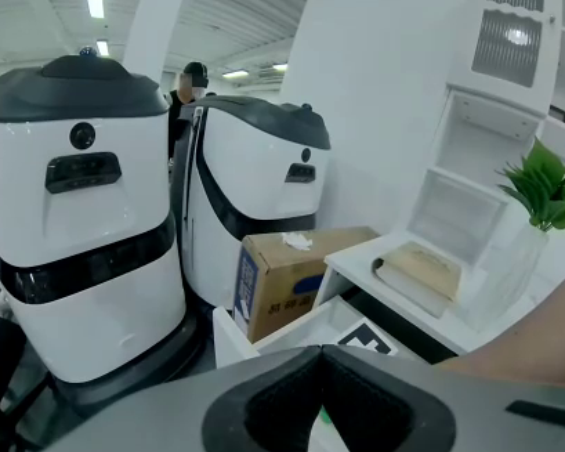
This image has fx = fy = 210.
Query: What distance is the surface at (499, 235) from the camera at (metres)?
Result: 0.395 metres
Query: What distance is the surface at (123, 231) from the camera at (metres)?
Result: 0.470 metres
Query: What distance is the surface at (499, 267) from the camera at (metres)?
Result: 0.231 metres
Query: What distance is the surface at (478, 143) from the camera at (metres)?
Result: 0.551 metres
Query: What distance is the surface at (358, 278) from the camera at (metres)?
Result: 0.361 metres
Query: What distance is the surface at (268, 376) from the camera at (metres)?
Result: 0.071 metres
